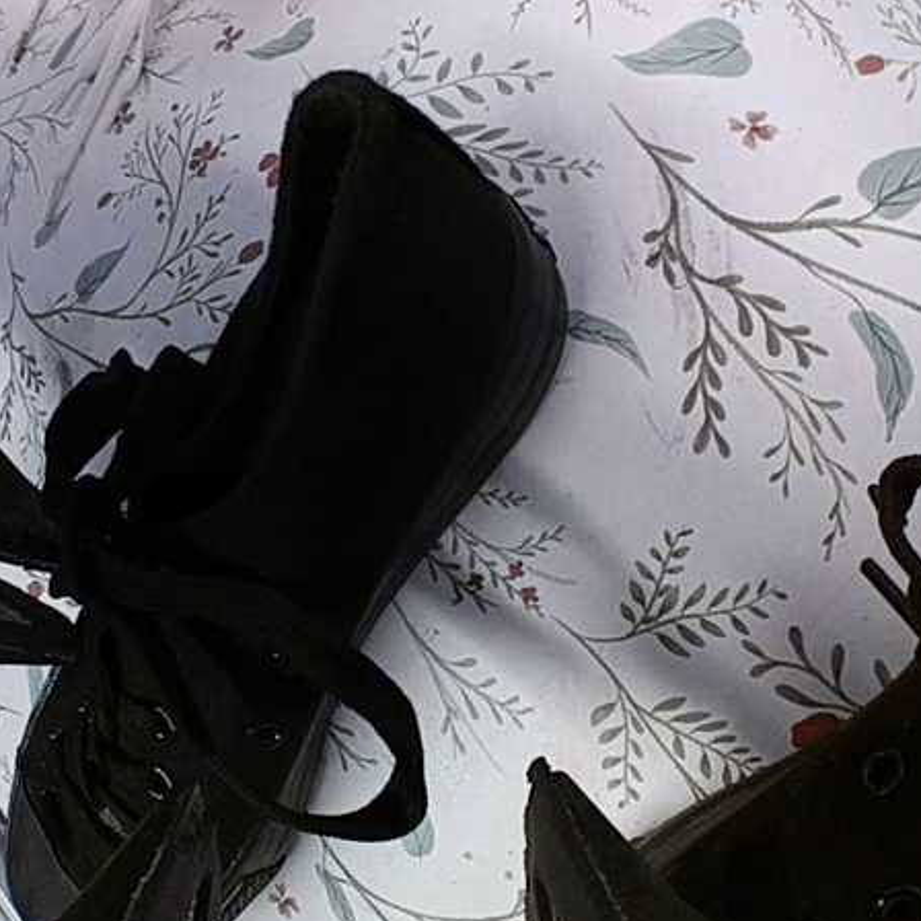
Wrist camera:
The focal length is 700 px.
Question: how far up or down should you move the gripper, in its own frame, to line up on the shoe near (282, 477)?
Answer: Up 3.3 centimetres.

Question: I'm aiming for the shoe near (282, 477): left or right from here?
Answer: left

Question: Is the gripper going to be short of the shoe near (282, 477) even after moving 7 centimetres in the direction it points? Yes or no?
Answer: No.

